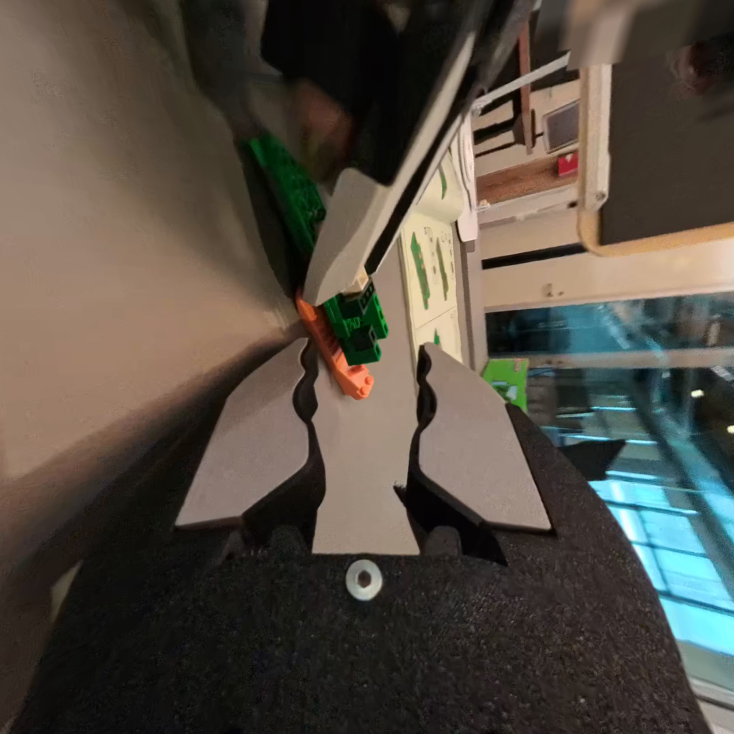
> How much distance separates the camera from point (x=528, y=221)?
Looks like 130.9 in.
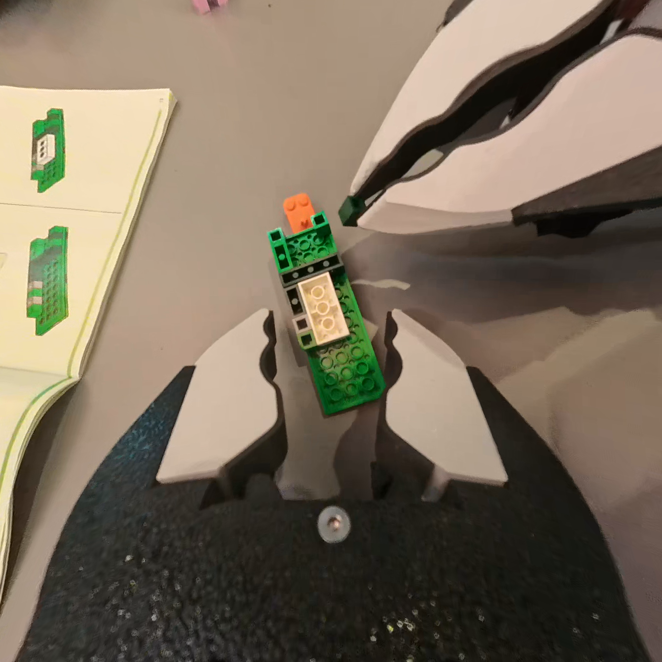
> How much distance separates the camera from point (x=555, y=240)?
Looks like 6.1 in.
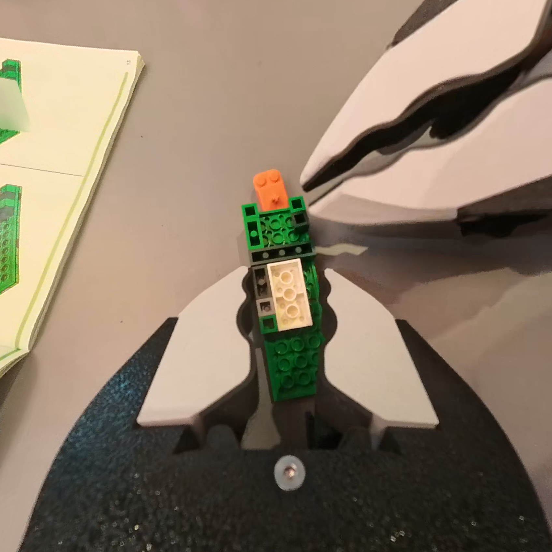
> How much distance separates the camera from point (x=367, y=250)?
Looks like 5.9 in.
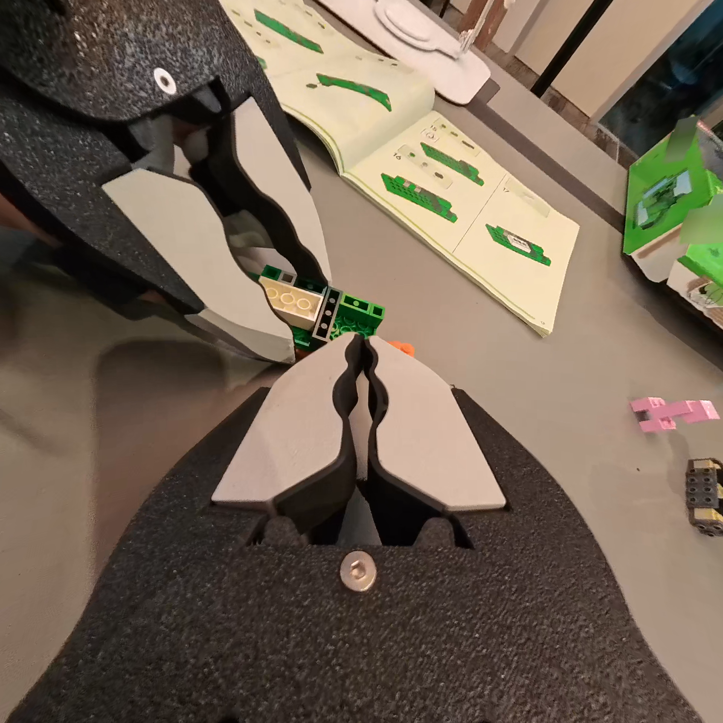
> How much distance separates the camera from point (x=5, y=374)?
Looks like 4.5 in.
